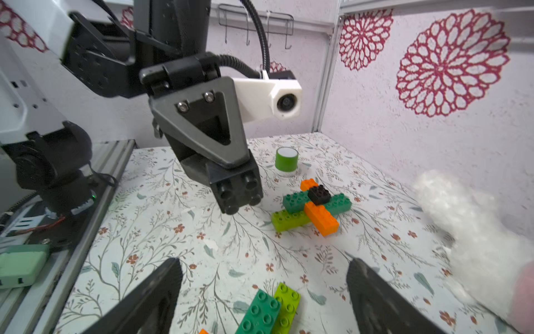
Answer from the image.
- If a person described the black brick at (x=237, y=192) as being to the left of the black block at (x=318, y=194) here, did they make an error?
(A) yes
(B) no
- B
- Seen by the camera, which item is not farther right, the black block at (x=318, y=194) or the black brick at (x=237, y=192)?
(A) the black block
(B) the black brick
- B
